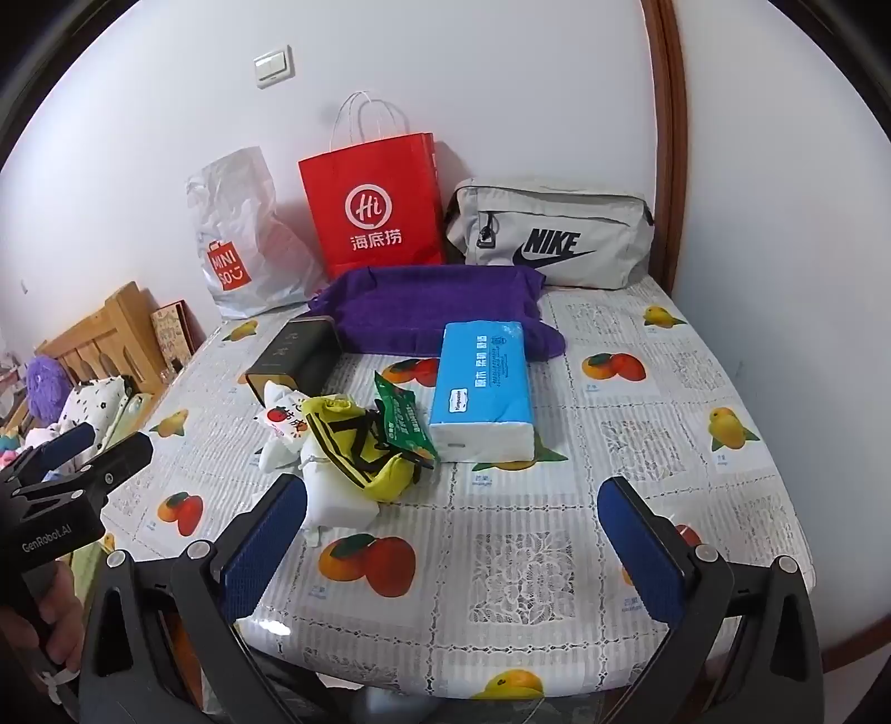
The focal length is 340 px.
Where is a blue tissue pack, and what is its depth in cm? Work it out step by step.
Position in the image: (480, 416)
Edge pixels: (434, 394), (529, 388)
Span in pixels = √((529 - 434)² + (394 - 388)²) = 95 px
Actual span ≈ 8.5 cm
Depth = focal length · actual span / span in pixels = 340 · 8.5 / 95 = 30.4 cm
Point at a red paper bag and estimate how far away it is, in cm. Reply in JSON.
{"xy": [372, 194], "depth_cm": 52.1}
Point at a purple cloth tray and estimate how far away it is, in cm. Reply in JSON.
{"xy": [385, 310], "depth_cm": 54.5}
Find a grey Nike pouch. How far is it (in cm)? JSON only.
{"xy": [583, 237], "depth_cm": 50.3}
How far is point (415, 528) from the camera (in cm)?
26.6
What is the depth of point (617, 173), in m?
0.573
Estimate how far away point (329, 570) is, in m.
0.239
